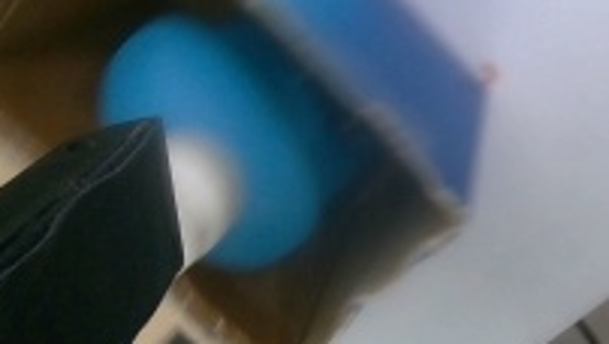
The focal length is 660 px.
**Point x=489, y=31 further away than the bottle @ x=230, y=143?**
Yes.

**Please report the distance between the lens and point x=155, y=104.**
Roughly 204 millimeters.

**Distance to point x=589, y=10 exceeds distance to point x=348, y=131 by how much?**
Roughly 78 millimeters.

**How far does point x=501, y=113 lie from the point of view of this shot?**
Roughly 340 millimeters.

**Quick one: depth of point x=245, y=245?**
Roughly 209 millimeters.

